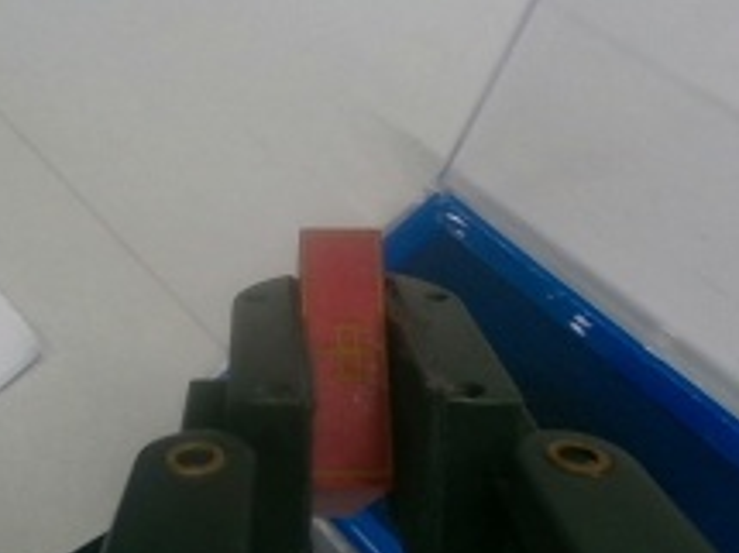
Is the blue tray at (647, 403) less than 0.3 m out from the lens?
yes
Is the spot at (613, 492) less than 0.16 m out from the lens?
yes
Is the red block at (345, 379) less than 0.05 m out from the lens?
no
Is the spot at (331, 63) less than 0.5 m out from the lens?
yes
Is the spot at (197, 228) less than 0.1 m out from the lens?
no
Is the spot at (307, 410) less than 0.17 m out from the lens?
yes
